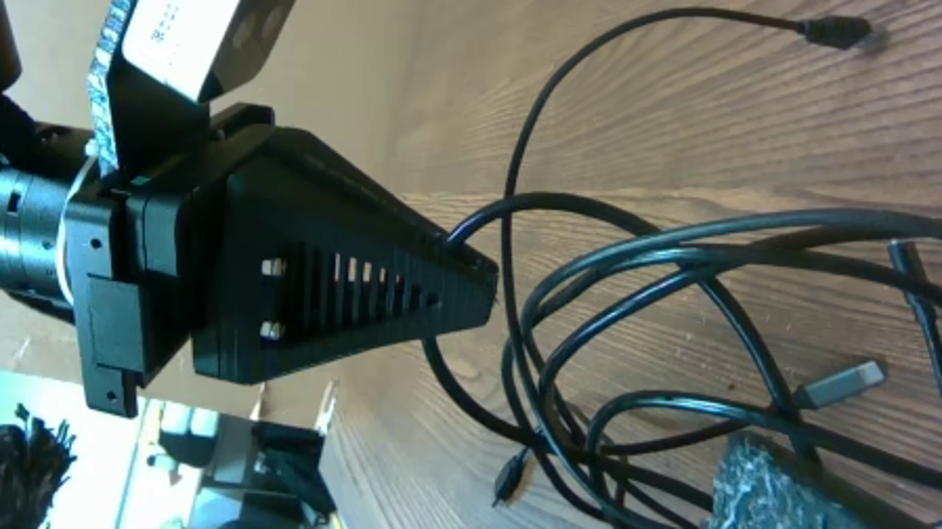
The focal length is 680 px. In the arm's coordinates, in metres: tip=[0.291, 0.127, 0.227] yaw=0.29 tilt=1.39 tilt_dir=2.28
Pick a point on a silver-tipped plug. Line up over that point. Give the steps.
Silver-tipped plug: at (848, 387)
Going straight down, the gripper lands: right of the image
Gap right in the image ≈ -0.076 m
Gap up in the image ≈ 0.092 m
Image right, in the arm's axes = (cos(yaw), sin(yaw)) = (cos(0.29), sin(0.29)) = (0.958, 0.286)
Image up, in the arm's axes = (-sin(yaw), cos(yaw)) = (-0.286, 0.958)
Move = gap right × image right + gap up × image up = -0.076 × (0.958, 0.286) + 0.092 × (-0.286, 0.958) = (-0.099, 0.066) m
Target = tip + move = (0.291, 0.127) + (-0.099, 0.066) = (0.192, 0.193) m
Distance to move = √((-0.099)² + 0.066²) = 0.119 m
Lined up to begin with (within 0.02 m)? 0.119 ≥ 0.02, so no
